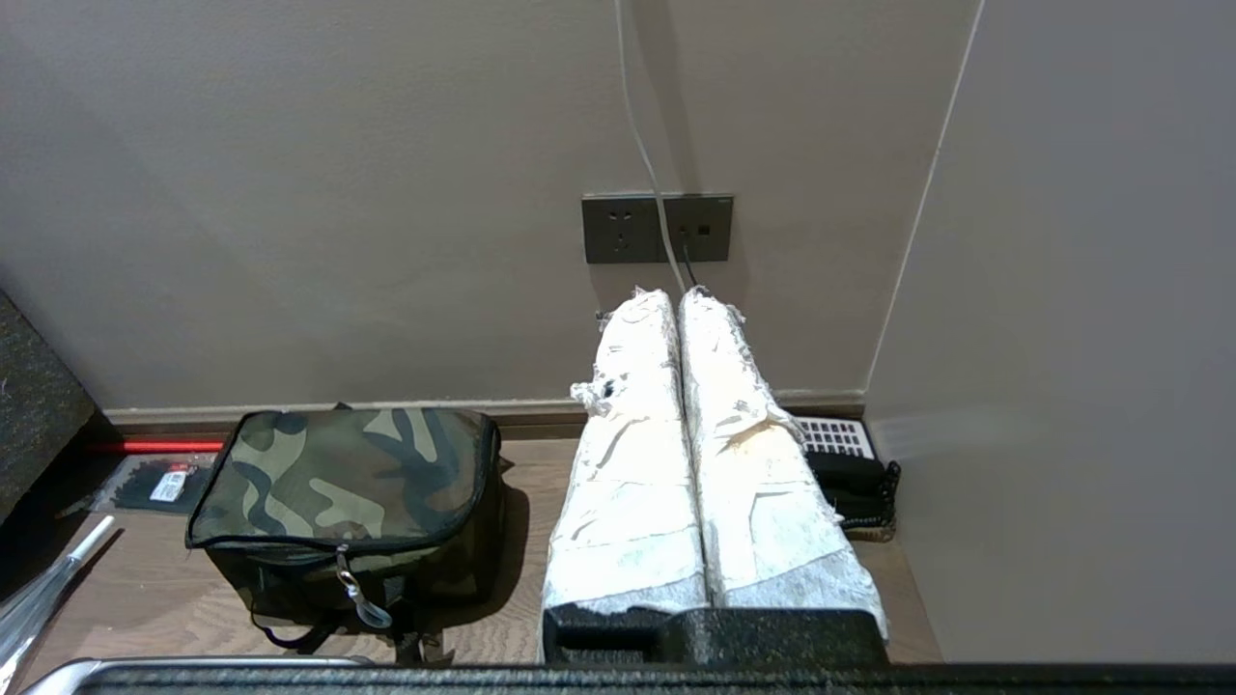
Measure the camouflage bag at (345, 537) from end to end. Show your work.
Actual size ≈ 24.4 cm
Endpoints: (341, 409), (348, 615)
Size in the image = sqrt((348 - 341)^2 + (615 - 409)^2) = 206 px
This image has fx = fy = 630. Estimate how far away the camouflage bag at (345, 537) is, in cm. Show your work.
Depth = focal length * actual size / size in the image = 630 * 24.4 / 206 = 74.6 cm
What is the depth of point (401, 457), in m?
0.745
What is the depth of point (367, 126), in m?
0.667
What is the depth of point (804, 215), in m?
0.743
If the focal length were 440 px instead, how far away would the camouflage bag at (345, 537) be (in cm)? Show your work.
Depth = focal length * actual size / size in the image = 440 * 24.4 / 206 = 52.1 cm
